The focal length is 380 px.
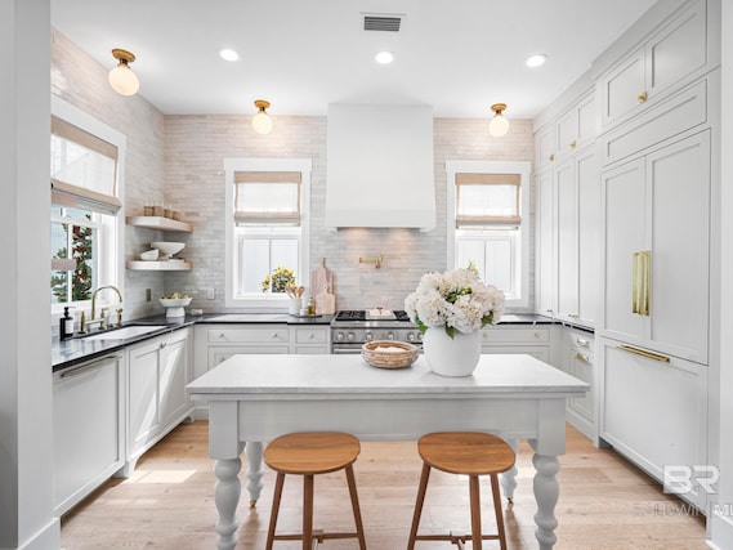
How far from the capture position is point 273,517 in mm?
1600

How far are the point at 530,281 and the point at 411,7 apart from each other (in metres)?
2.92

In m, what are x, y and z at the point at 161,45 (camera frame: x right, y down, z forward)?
(-1.54, -1.73, 2.90)

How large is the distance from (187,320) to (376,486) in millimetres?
2342

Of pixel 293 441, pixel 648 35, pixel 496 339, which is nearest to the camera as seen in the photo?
pixel 293 441

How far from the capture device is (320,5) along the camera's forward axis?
2.43 meters

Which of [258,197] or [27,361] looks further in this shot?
[258,197]

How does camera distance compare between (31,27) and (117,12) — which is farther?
(117,12)

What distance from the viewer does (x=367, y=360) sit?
5.98 ft

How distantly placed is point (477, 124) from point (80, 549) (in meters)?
4.62

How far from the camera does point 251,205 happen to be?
4.19 meters

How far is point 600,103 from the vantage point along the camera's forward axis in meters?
2.86

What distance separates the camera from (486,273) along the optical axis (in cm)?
429

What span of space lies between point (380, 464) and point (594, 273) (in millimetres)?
2264

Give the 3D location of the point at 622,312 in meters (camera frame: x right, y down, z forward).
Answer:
(1.82, 0.26, 2.60)

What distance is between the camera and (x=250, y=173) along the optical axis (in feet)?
13.6

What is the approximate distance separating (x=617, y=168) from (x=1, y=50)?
3518mm

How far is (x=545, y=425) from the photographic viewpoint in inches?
61.4

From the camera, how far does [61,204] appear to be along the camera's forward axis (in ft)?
7.06

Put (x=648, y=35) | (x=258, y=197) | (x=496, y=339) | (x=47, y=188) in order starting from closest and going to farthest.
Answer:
(x=47, y=188) < (x=648, y=35) < (x=496, y=339) < (x=258, y=197)

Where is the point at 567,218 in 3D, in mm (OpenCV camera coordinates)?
(1879, -529, 3448)

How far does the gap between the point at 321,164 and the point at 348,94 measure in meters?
0.81

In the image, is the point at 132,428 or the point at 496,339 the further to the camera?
the point at 496,339
